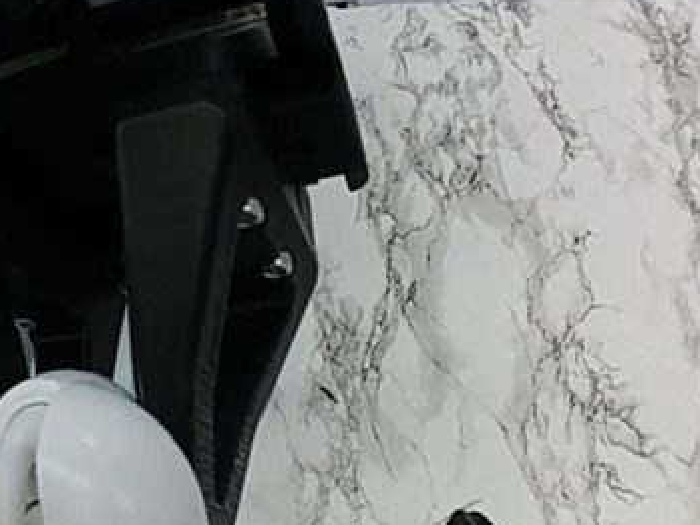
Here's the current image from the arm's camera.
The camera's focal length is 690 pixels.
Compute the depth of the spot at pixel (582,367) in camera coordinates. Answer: 38.3 centimeters
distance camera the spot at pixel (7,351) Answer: 10.7 centimeters
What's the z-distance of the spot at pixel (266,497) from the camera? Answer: 35.1 centimeters
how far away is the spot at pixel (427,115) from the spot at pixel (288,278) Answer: 37.4 centimeters
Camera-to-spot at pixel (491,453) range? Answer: 36.0 centimeters
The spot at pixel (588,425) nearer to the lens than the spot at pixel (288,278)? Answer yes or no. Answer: No
